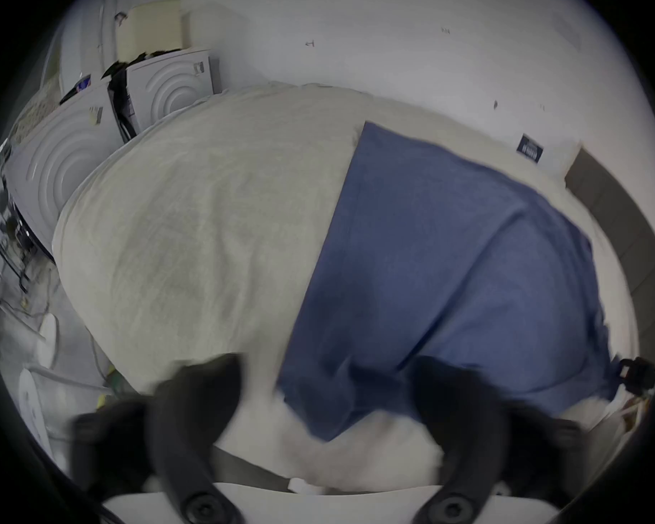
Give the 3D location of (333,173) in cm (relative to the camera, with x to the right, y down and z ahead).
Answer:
(0.7, -11.4, 24.6)

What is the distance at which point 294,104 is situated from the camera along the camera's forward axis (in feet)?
1.527

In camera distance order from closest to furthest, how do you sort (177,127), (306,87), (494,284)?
(494,284), (177,127), (306,87)

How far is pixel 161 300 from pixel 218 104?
0.752m

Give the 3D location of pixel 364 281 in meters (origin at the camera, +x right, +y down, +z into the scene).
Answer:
(0.030, 0.016, 0.163)

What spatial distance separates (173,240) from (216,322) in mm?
113

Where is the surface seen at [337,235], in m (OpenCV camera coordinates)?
(0.009, -0.024, 0.187)

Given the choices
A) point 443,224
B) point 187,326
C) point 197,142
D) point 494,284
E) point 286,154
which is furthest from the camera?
point 197,142

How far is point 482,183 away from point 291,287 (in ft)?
1.236

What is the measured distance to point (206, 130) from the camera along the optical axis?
349 mm

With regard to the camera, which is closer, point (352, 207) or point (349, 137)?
point (352, 207)

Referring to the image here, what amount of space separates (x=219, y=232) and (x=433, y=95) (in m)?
1.136

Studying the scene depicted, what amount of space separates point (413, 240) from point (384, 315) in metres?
0.086

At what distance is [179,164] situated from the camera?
26.2cm

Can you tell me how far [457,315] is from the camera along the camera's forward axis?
147 mm

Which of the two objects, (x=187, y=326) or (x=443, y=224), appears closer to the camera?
(x=187, y=326)

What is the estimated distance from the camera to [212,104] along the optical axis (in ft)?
1.754

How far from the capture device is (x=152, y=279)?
6.15 inches

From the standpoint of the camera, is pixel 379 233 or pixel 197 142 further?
pixel 197 142

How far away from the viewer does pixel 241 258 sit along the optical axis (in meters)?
0.170

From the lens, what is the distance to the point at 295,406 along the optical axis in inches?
4.34

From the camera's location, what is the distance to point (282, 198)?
214 millimetres

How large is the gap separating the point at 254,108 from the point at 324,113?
20.6cm
